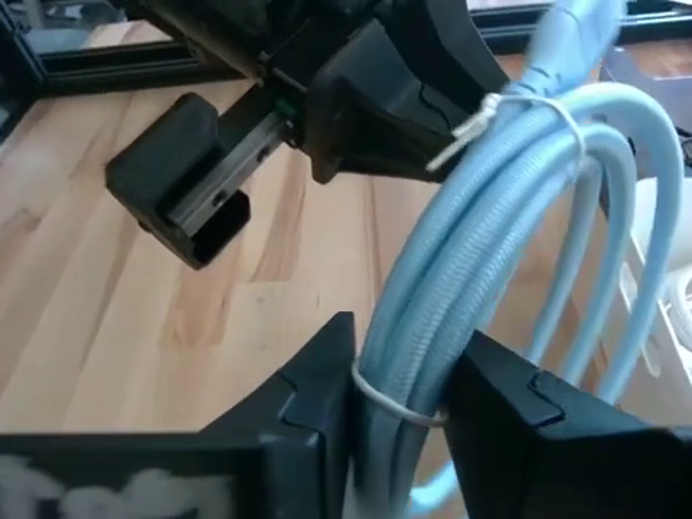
Point (253, 215) — depth? Use centimeters.
Answer: about 36.8 centimeters
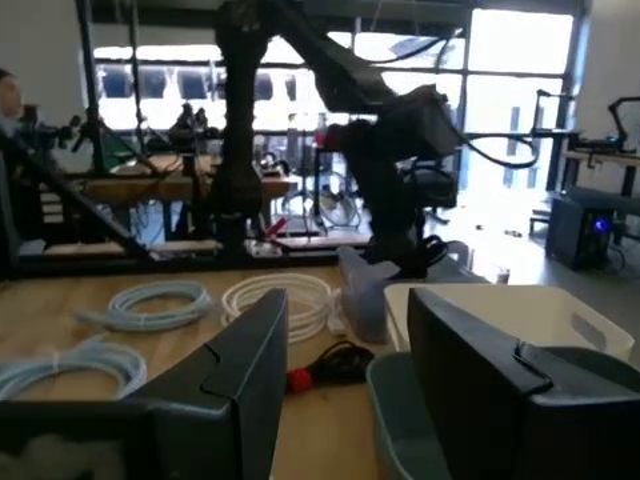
Point (212, 395) — depth? Use centimeters.
Answer: about 5.8 centimeters
